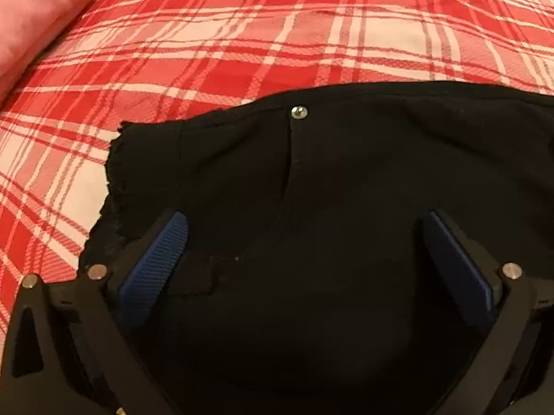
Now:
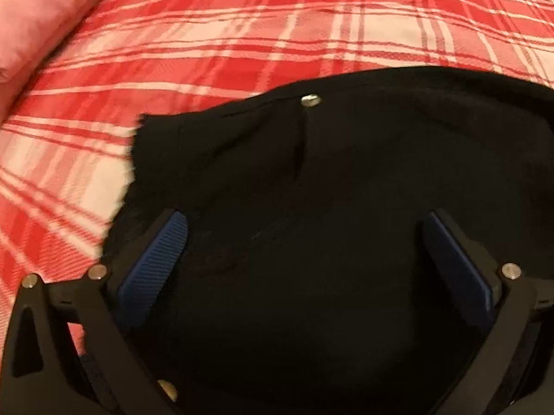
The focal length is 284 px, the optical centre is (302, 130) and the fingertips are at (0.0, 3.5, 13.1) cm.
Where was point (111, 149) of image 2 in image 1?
[95, 153]
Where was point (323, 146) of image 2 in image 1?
[314, 156]
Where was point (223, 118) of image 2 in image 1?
[209, 128]
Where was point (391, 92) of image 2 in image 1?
[392, 102]
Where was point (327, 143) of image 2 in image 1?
[320, 157]
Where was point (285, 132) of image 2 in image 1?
[277, 140]
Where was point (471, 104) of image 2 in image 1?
[477, 117]
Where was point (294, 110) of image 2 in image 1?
[284, 120]
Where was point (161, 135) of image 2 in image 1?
[152, 141]
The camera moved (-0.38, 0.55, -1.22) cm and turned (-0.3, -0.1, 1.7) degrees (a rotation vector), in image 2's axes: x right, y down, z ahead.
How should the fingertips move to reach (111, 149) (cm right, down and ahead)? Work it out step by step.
Match in image 1: (95, 153)
Lens distortion: too large to triangulate
Depth ~ 16.2 cm
Right of the camera ~ -13.1 cm
Down from the camera ~ 1.2 cm
From the fingertips = (right, down, depth) - fingertips = (-13.1, 1.2, 16.2) - (0.0, 3.5, 13.1) = (-13.1, -2.3, 3.1) cm
If I closed now, would that point be between the fingertips? no
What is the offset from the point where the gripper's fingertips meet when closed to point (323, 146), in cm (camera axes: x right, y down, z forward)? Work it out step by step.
Match in image 1: (314, 156)
Lens distortion: small
Without the rotation = (314, 156) rotated by (0.3, 0.1, -1.7) degrees = (315, 154)
Parallax in x = 315 - 323 = -8 px, too small to triangulate
Depth ~ 13.9 cm
Right of the camera = (x - centre x) * depth / focal length = (323 - 302) * 13.9 / 284 = 1.0 cm
Down from the camera = (y - centre y) * depth / focal length = (146 - 130) * 13.9 / 284 = 0.8 cm
From the fingertips = (right, down, depth) - fingertips = (1.0, 0.8, 13.9) - (0.0, 3.5, 13.1) = (1.0, -2.7, 0.8) cm
If I closed now, would that point be between the fingertips? no
